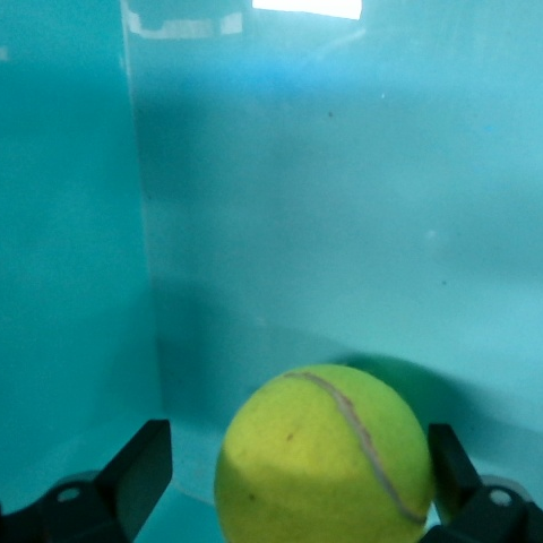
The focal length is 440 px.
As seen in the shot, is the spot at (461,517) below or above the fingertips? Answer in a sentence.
The spot at (461,517) appears below the fingertips in the shot.

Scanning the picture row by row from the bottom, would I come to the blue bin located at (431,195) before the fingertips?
No.

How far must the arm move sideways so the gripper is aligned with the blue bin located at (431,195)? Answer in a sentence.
With respect to the gripper tips, the lateral displacement of the blue bin located at (431,195) is 3.9 cm to the right.

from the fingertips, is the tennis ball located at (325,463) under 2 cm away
no

